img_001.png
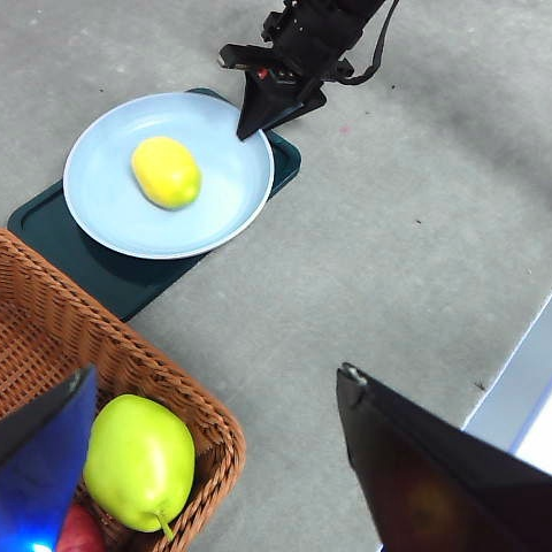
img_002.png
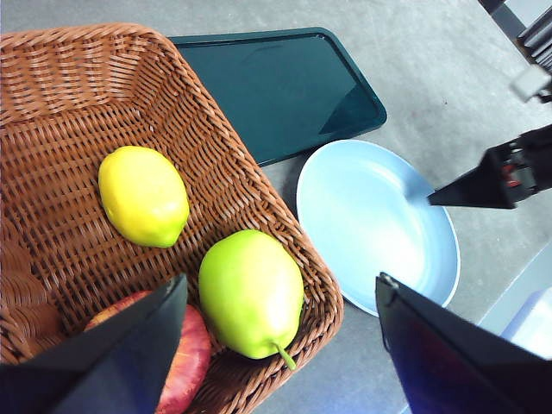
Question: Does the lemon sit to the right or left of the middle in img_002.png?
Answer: left

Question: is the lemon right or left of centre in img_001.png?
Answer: left

